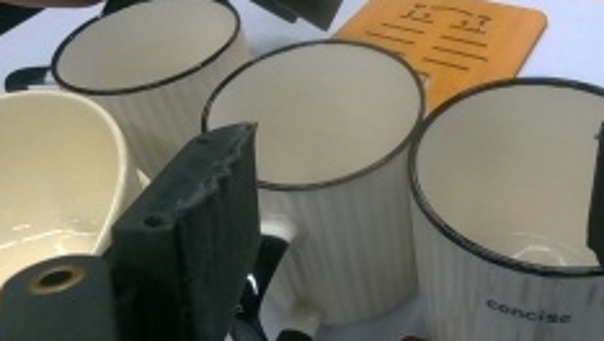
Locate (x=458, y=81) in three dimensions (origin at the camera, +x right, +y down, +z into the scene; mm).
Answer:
(101, -57, 351)

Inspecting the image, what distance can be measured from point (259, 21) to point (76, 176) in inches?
10.07

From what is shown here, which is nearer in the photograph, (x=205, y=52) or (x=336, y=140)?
(x=336, y=140)

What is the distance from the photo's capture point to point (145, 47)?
31.6 cm

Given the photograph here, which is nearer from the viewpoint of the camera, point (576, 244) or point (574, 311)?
point (574, 311)

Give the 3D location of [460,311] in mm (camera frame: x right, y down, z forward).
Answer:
(52, 46, 181)

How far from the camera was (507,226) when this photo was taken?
0.250 m

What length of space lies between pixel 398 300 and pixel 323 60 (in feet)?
0.362

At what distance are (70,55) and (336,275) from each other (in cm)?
17.1

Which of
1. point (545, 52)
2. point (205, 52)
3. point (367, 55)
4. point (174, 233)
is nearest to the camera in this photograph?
point (174, 233)

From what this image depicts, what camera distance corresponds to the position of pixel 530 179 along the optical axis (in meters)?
0.228

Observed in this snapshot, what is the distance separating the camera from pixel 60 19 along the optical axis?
1.715 feet

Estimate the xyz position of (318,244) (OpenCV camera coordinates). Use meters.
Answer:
(0.007, 0.026, 0.203)

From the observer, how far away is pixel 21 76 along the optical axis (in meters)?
0.299

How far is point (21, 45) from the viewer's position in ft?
1.641

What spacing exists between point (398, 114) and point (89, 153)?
4.85 inches

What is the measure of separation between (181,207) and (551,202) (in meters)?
0.202

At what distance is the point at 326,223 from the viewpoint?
195 millimetres

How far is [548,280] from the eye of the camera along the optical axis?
146mm

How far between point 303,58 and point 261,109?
29mm

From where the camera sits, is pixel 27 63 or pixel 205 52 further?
pixel 27 63

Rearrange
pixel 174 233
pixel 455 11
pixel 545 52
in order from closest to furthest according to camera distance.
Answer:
pixel 174 233 < pixel 545 52 < pixel 455 11

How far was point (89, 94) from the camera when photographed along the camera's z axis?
9.76 inches
